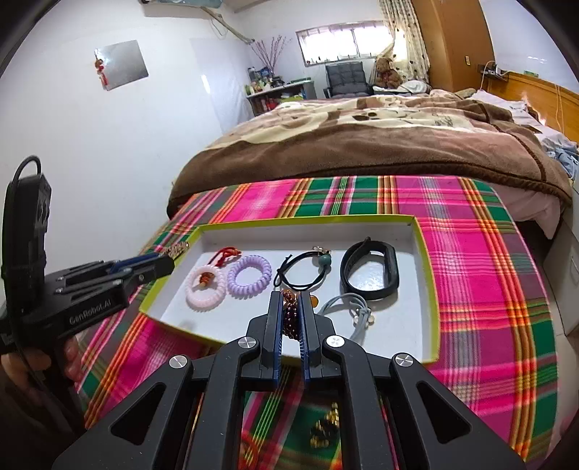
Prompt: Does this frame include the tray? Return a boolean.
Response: true

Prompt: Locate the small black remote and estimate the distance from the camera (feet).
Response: I can't answer that: there isn't a small black remote in the photo.

